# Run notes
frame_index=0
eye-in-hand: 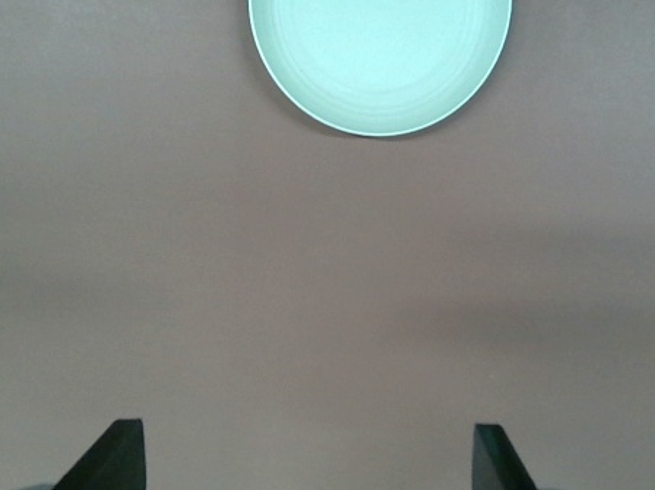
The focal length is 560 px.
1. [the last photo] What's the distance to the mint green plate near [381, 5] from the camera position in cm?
49.3
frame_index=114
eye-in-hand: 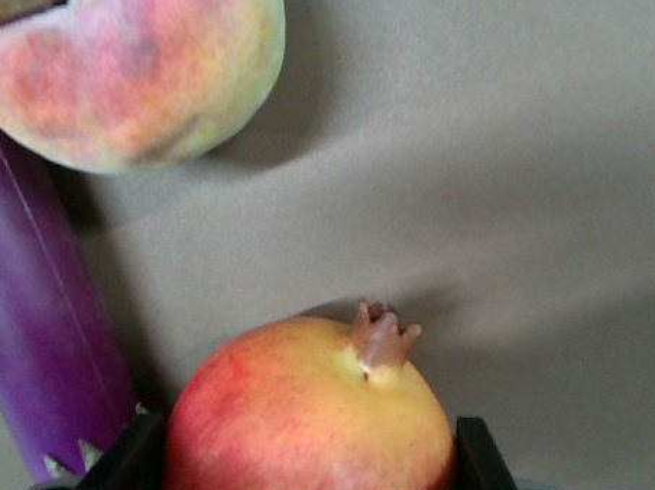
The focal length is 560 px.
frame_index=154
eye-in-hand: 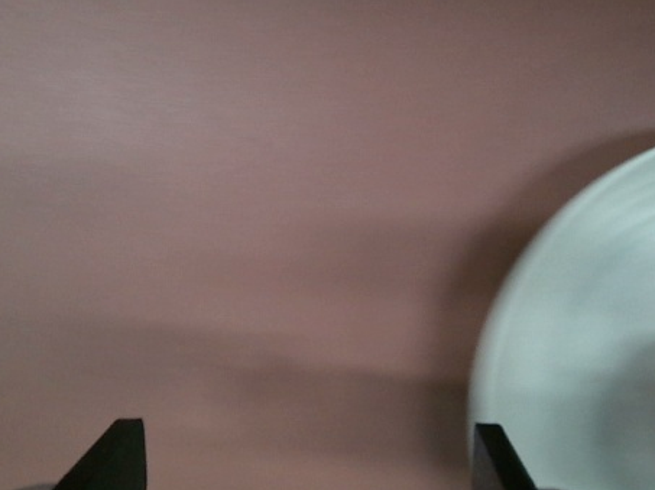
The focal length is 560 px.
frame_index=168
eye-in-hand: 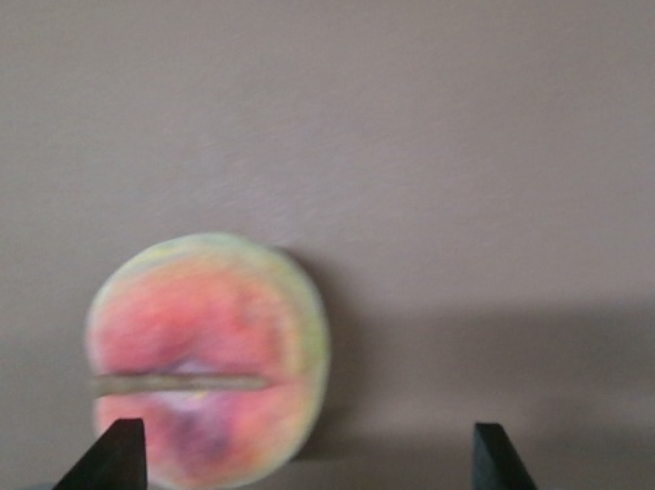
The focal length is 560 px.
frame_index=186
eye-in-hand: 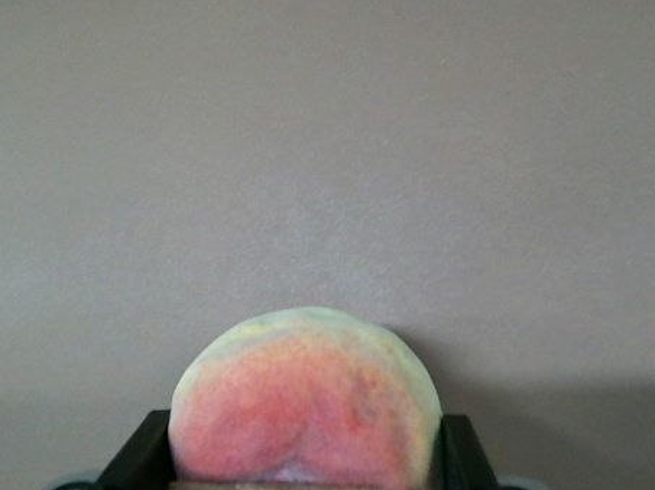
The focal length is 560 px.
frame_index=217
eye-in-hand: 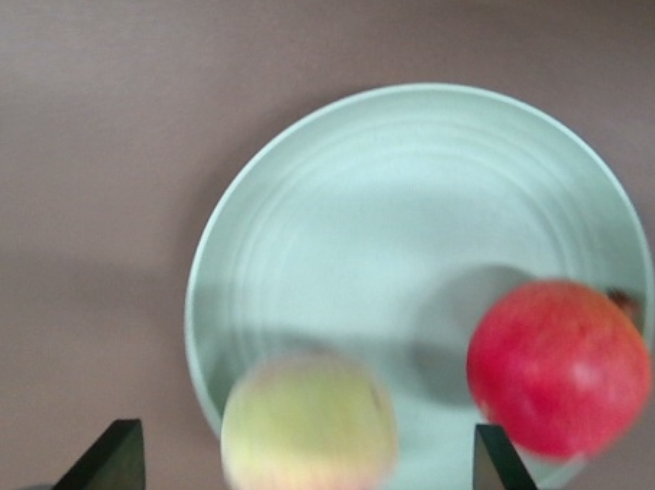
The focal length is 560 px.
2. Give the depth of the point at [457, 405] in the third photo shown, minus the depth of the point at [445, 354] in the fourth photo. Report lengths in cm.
3.5
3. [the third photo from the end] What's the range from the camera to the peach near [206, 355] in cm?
16.4
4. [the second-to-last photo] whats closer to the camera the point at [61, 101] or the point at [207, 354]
point at [207, 354]
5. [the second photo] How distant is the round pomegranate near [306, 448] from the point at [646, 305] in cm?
11.3
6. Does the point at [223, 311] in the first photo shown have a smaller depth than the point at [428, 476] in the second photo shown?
No.
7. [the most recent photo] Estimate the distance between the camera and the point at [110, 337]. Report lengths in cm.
29.8
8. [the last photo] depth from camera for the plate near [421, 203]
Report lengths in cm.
28.3
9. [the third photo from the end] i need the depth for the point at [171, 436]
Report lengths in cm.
16.5
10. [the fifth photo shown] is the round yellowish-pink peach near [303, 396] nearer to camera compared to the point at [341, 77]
Yes.
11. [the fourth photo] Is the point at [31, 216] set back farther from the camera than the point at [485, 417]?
Yes.
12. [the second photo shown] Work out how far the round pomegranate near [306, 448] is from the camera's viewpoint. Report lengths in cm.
12.3
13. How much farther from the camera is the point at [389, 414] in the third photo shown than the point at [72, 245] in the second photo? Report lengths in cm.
8.0
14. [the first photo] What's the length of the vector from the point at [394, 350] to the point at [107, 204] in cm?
32.0
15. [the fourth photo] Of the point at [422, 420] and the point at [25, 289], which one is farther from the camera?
point at [25, 289]
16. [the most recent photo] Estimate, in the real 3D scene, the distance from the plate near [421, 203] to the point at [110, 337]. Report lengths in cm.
17.6
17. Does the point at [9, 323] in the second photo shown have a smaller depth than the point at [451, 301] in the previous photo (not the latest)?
Yes.
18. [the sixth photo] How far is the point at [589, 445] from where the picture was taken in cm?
24.4
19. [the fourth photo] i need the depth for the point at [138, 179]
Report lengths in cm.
24.2
